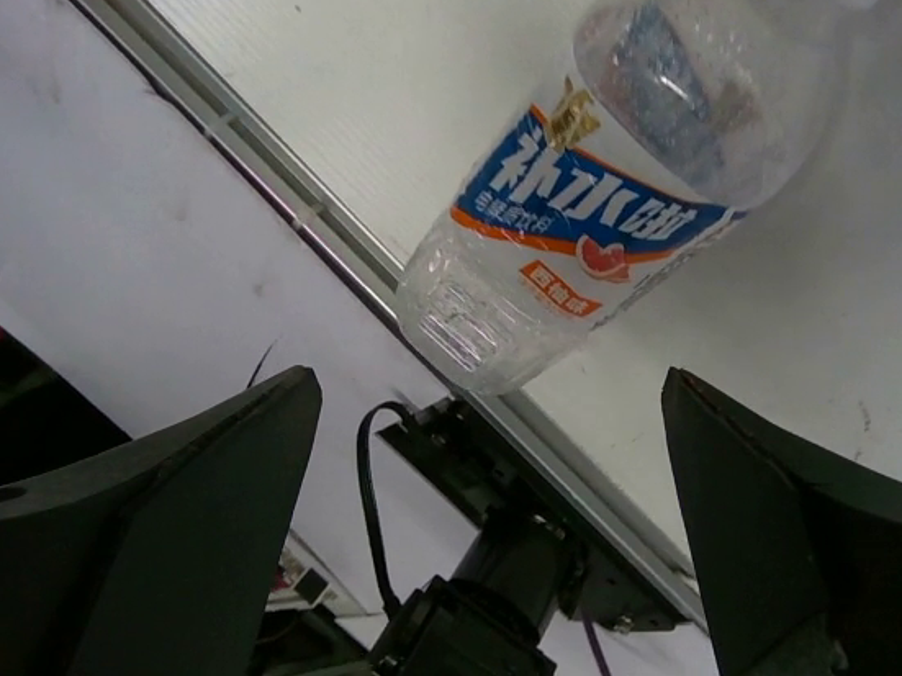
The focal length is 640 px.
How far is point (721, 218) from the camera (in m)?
0.154
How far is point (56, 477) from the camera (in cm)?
8.4
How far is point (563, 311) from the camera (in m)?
0.193
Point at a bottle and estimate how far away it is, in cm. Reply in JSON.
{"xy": [686, 99], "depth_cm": 13.9}
